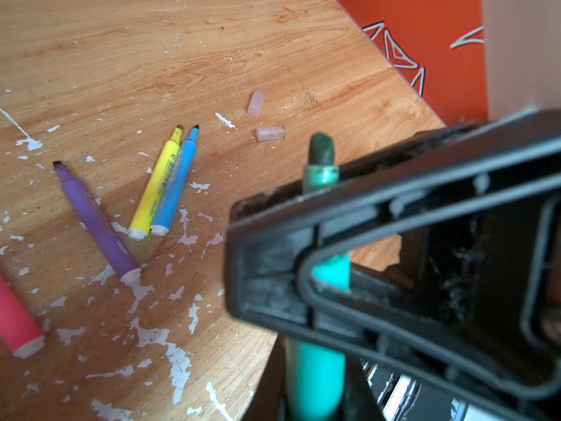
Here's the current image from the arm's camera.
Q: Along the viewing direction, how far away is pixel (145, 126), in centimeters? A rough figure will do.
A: ~28 centimeters
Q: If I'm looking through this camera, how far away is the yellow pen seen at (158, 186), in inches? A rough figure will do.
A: ~10 inches
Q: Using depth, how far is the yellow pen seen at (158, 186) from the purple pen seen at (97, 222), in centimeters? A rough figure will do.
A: ~5 centimeters
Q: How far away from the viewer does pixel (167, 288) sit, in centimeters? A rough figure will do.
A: ~23 centimeters
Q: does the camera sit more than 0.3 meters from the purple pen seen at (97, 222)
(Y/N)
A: N
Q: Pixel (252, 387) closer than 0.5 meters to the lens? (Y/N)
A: Y
